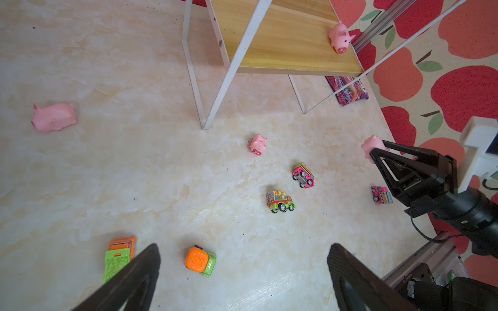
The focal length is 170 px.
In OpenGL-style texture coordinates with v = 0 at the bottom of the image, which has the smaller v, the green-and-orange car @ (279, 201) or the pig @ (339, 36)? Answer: the green-and-orange car
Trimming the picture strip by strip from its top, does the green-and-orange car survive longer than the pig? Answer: yes
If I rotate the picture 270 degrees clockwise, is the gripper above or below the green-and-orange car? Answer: below
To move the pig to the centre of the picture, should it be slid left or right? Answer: left
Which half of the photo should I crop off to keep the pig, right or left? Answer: left
